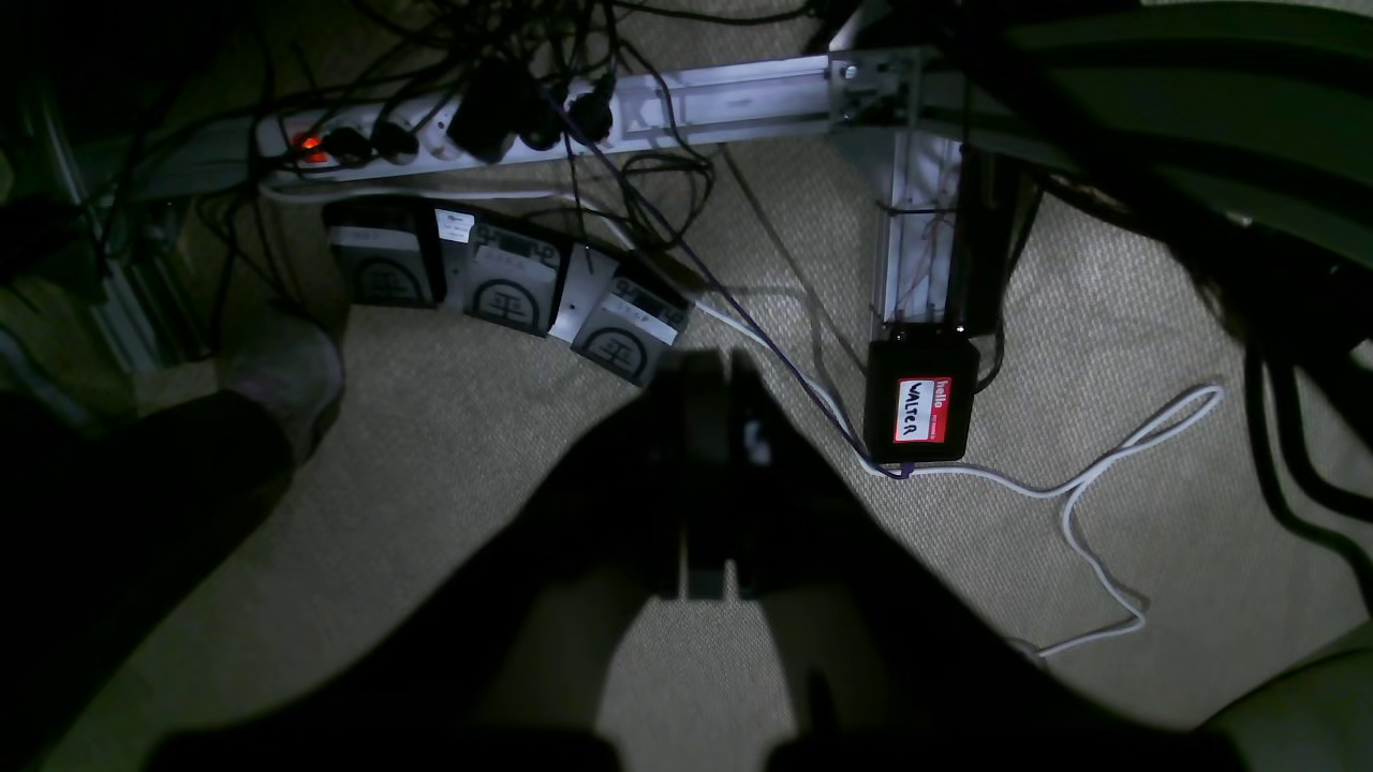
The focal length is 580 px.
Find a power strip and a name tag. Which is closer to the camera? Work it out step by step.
Power strip: pixel (429, 139), depth ≈ 45.8 cm
Name tag: pixel (921, 412), depth ≈ 56.1 cm
Depths: 45.8 < 56.1
Closer: power strip
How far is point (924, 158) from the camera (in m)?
0.470
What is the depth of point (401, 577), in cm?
82.1
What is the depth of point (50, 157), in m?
0.447
